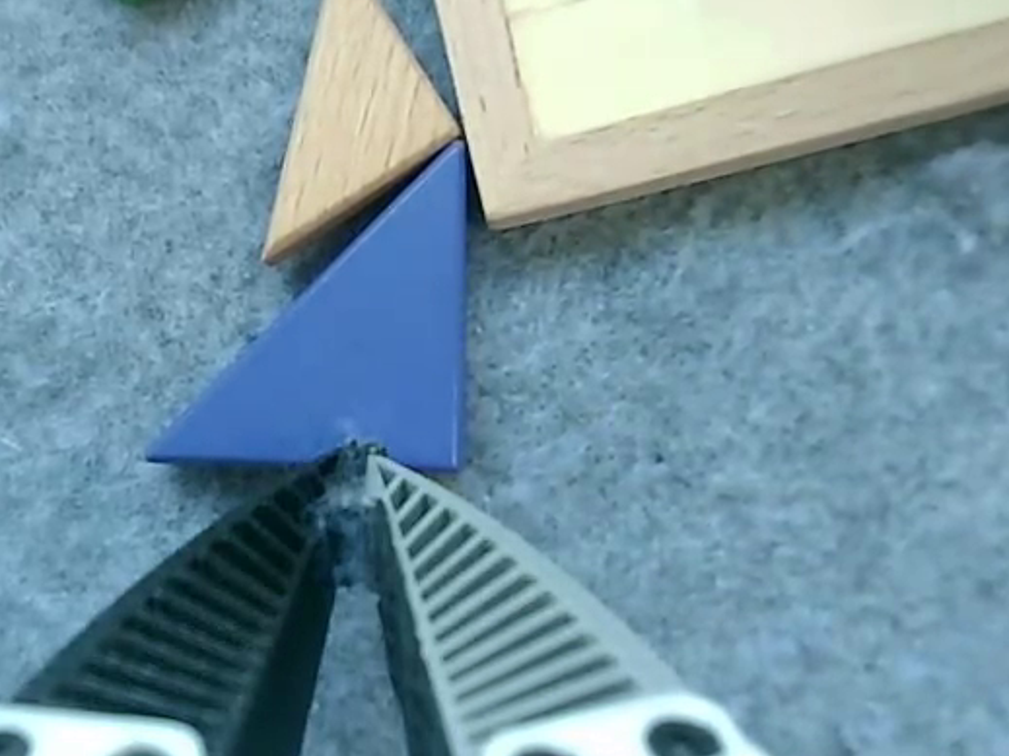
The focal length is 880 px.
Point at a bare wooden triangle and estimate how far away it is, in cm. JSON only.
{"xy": [356, 115], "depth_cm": 12.5}
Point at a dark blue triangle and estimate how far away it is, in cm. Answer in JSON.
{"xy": [356, 360], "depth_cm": 12.2}
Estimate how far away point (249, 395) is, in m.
0.124
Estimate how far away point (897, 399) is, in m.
0.120
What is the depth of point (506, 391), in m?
0.128
